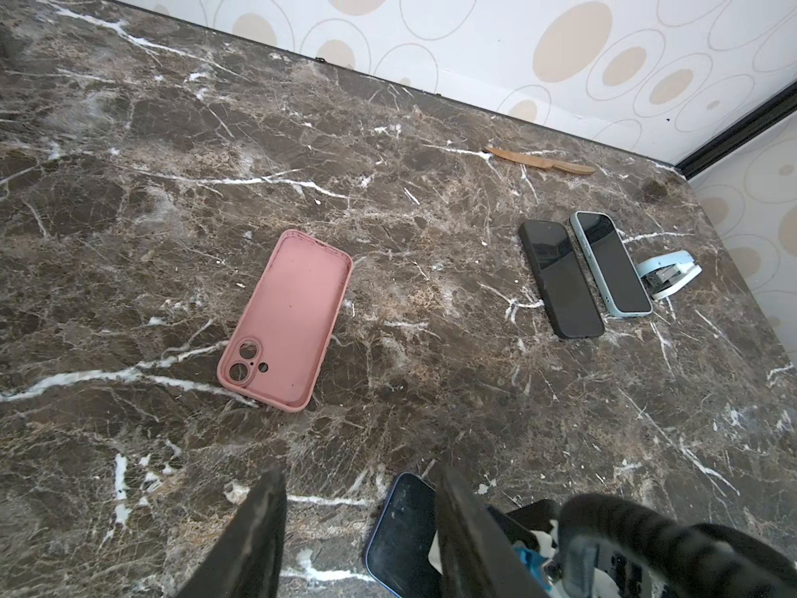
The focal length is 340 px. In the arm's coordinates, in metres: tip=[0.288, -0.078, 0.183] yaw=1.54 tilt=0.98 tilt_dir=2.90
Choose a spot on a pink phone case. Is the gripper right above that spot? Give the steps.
Pink phone case: at (286, 318)
Where the gripper would land: (282, 489)
Gap right in the picture ≈ -0.010 m
Gap up in the picture ≈ 0.124 m
Picture right, in the arm's axes = (cos(yaw), sin(yaw)) = (cos(1.54), sin(1.54)) = (0.031, 1.000)
Picture up, in the arm's axes = (-sin(yaw), cos(yaw)) = (-1.000, 0.031)
Move = gap right * picture right + gap up * picture up = -0.010 * (0.031, 1.000) + 0.124 * (-1.000, 0.031) = (-0.124, -0.006) m
Goal = tip + move = (0.288, -0.078) + (-0.124, -0.006) = (0.164, -0.084) m
Length of the move = sqrt((-0.124)^2 + (-0.006)^2) = 0.124 m
Lined up (within 0.02 m)? 0.124 >= 0.02, so no
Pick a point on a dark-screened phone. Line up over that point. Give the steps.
Dark-screened phone: at (403, 532)
Where the gripper would land: (282, 489)
Gap right in the picture ≈ 0.092 m
Gap up in the picture ≈ -0.028 m
Picture right, in the arm's axes = (cos(yaw), sin(yaw)) = (cos(1.54), sin(1.54)) = (0.031, 1.000)
Picture up, in the arm's axes = (-sin(yaw), cos(yaw)) = (-1.000, 0.031)
Move = gap right * picture right + gap up * picture up = 0.092 * (0.031, 1.000) + (-0.028) * (-1.000, 0.031) = (0.031, 0.091) m
Goal = tip + move = (0.288, -0.078) + (0.031, 0.091) = (0.319, 0.013) m
Length of the move = sqrt(0.031^2 + 0.091^2) = 0.096 m
Lined up to begin with (within 0.02 m)? 0.096 >= 0.02, so no
